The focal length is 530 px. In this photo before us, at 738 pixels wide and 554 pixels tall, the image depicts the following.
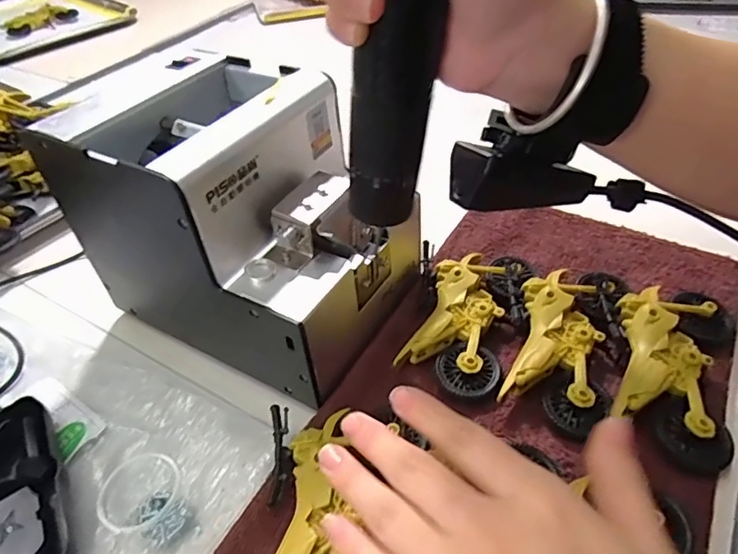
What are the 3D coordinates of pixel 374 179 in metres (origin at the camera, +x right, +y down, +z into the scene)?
(0.002, -0.044, 0.237)

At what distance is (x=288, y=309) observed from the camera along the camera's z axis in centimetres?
26.2

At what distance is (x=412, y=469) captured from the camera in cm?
19.8

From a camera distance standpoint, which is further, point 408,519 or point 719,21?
point 719,21

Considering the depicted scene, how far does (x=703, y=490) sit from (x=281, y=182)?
0.269 metres

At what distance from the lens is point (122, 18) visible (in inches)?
33.99

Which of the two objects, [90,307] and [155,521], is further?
[90,307]

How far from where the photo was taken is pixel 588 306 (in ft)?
1.088

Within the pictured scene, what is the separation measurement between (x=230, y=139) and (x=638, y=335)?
250 millimetres

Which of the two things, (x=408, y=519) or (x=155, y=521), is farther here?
(x=155, y=521)

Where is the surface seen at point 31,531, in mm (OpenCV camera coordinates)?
(-159, 120, 250)

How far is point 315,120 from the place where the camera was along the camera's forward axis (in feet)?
1.003

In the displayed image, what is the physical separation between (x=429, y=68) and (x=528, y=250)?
0.706ft

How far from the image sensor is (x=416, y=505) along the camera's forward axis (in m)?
0.187

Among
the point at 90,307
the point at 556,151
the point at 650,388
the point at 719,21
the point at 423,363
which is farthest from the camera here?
the point at 719,21

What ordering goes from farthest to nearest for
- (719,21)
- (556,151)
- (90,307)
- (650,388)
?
1. (719,21)
2. (90,307)
3. (650,388)
4. (556,151)

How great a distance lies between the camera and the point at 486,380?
0.304 m

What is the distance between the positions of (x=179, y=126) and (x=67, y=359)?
17.4 centimetres

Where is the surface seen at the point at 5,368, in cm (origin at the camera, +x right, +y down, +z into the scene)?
(-24.1, 6.1, 34.9)

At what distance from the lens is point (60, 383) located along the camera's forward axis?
0.335 meters

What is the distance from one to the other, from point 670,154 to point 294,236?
0.191m

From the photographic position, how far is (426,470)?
195 mm

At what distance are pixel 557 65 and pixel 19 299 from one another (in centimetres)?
39.9
